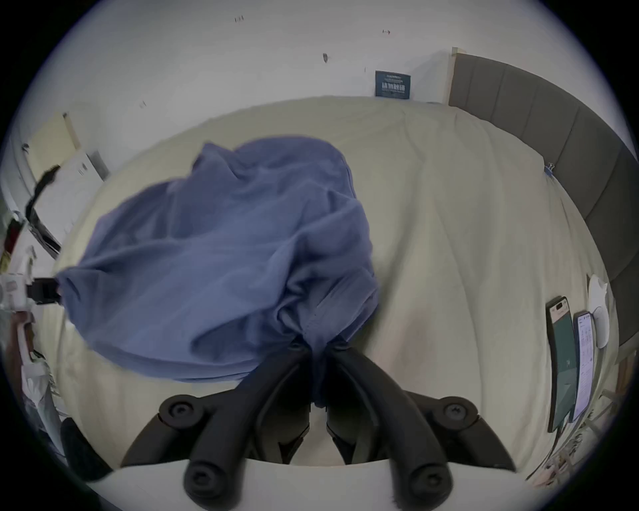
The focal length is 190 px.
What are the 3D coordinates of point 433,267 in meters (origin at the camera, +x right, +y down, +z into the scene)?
(0.093, 0.010, 0.136)

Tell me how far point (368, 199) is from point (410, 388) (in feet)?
0.561

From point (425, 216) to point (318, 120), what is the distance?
13.65 inches

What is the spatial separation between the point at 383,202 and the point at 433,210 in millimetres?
55

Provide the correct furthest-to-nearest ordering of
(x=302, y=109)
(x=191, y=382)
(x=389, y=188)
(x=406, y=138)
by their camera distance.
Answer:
(x=302, y=109), (x=406, y=138), (x=389, y=188), (x=191, y=382)

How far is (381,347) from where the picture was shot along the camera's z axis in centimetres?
11.1

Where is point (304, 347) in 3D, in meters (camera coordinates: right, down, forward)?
(-0.008, 0.046, 0.087)

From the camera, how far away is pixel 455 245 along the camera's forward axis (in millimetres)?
144

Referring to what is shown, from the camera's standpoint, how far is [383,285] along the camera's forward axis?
13.5cm

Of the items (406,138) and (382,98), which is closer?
(406,138)

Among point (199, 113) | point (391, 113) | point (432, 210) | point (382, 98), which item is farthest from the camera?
point (199, 113)

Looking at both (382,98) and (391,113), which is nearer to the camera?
(391,113)

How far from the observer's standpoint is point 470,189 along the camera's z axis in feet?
0.598

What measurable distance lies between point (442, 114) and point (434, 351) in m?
0.645

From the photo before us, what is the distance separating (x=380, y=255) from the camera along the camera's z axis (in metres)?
0.148

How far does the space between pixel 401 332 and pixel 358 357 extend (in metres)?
0.055

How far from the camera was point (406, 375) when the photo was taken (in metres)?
0.099

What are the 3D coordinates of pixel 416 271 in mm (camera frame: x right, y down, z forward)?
(77, 12, 137)

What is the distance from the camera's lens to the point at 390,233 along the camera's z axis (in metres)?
0.159

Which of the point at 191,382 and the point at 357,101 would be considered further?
the point at 357,101

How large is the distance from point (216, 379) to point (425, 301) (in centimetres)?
17.2

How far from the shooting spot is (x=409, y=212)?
170 mm

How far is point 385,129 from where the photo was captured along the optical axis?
0.298 metres
